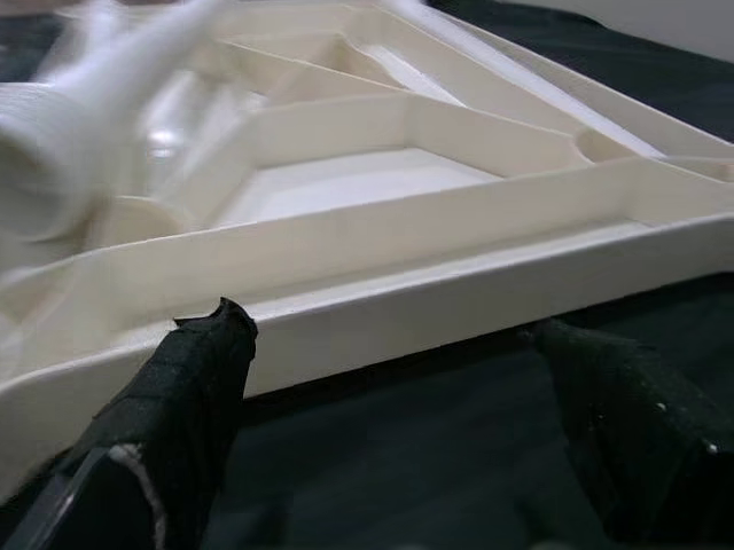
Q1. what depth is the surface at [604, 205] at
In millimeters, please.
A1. 217 millimetres

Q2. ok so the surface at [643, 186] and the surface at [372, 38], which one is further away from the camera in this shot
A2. The surface at [372, 38]

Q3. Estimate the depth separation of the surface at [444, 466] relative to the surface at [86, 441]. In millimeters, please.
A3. 84 millimetres

